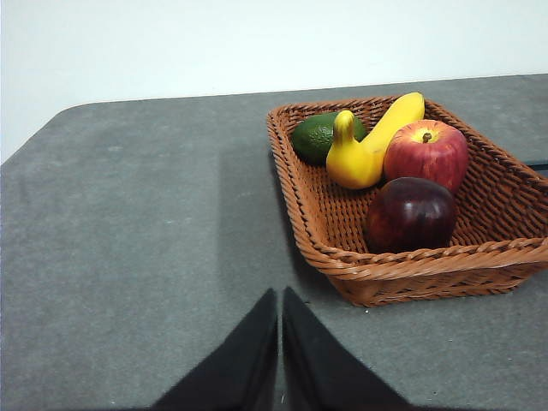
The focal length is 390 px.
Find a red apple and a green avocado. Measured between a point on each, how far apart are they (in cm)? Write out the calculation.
Red apple: pixel (425, 155), depth ~ 32.0 cm
Green avocado: pixel (319, 136), depth ~ 41.2 cm
Offset in the image plane ~ 8.4 cm
Depth offset = 41.2 - 32.0 = 9.2 cm
Straight-line distance = sqrt(offset in the image plane**2 + depth offset**2) = sqrt(8.4**2 + 9.2**2) = 12.5 cm
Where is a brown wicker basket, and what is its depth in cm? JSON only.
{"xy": [427, 265], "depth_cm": 22.1}
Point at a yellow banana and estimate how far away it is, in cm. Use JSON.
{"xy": [371, 145], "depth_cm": 36.7}
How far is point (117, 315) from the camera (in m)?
0.28
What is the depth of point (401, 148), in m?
0.34
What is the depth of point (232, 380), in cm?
7.4
